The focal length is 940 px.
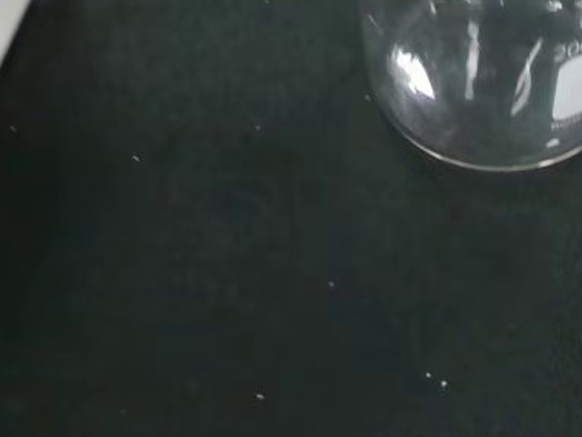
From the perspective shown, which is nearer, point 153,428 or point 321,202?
point 153,428

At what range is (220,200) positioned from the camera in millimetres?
219

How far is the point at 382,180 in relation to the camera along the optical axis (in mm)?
216

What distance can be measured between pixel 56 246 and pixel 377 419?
0.275 feet

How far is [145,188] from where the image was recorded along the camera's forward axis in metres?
0.223

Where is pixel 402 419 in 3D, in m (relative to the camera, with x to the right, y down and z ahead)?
(0.022, 0.040, 0.188)

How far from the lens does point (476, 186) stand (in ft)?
0.695

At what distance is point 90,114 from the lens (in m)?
0.236

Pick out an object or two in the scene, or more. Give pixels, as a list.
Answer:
- beaker [513, 2]

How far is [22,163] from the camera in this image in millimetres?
231

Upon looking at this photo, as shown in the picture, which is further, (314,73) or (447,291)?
(314,73)

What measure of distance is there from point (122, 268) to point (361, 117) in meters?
0.066

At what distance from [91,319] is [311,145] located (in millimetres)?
64

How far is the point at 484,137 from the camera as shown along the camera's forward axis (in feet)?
0.663

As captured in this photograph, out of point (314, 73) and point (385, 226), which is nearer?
point (385, 226)

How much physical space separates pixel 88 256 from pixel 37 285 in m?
0.012

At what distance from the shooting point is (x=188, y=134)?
229 millimetres

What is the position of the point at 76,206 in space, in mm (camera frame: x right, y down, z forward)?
(-50, -3, 223)
